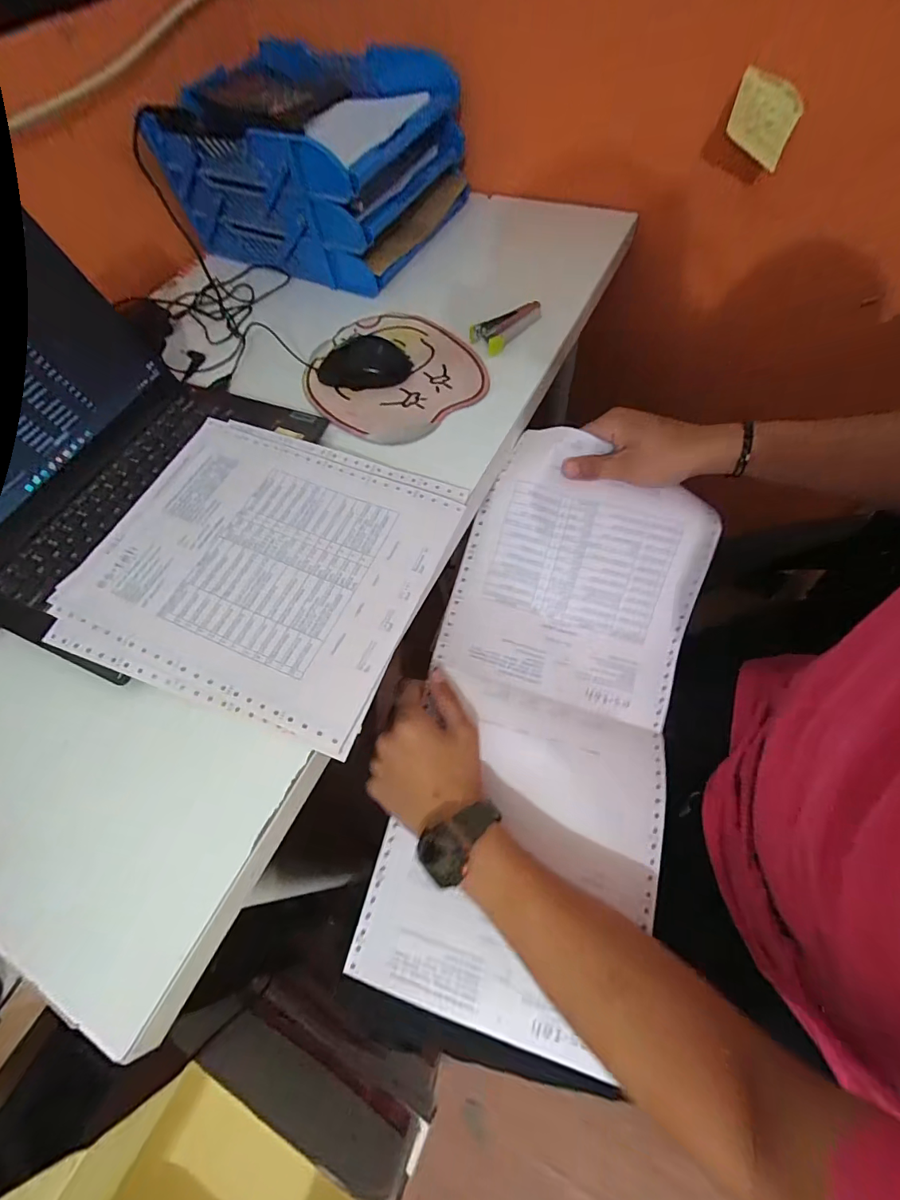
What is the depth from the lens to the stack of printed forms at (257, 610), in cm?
41.8
